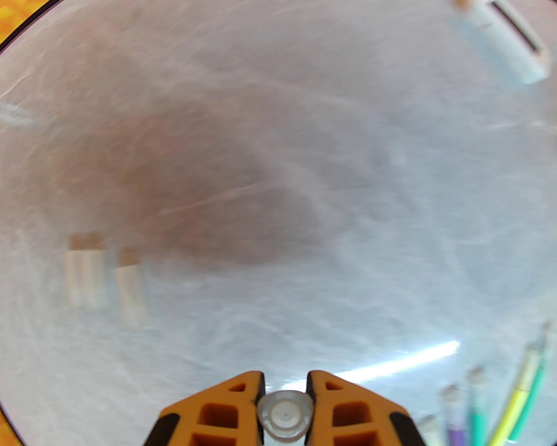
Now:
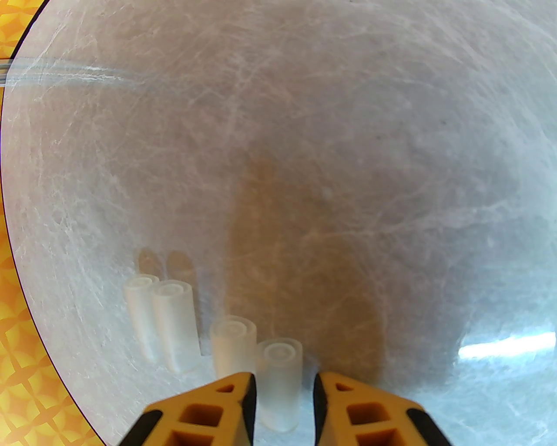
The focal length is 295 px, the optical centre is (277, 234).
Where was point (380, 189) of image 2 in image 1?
[195, 184]
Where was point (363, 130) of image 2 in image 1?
[188, 158]
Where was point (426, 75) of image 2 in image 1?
[219, 128]
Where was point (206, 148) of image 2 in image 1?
[116, 171]
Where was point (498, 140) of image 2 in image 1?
[254, 153]
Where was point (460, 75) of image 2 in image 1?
[236, 125]
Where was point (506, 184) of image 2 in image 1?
[260, 174]
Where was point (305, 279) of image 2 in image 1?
[162, 235]
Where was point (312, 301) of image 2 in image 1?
[166, 246]
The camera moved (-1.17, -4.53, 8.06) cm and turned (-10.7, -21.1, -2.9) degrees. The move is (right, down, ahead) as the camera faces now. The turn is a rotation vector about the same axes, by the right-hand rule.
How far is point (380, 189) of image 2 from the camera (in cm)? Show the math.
Match in image 1: (195, 184)
Lens distortion: too large to triangulate
Depth by eye ≈ 7.1 cm
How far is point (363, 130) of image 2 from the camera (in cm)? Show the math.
Match in image 1: (188, 158)
Lens distortion: too large to triangulate
Depth by eye ≈ 6.9 cm
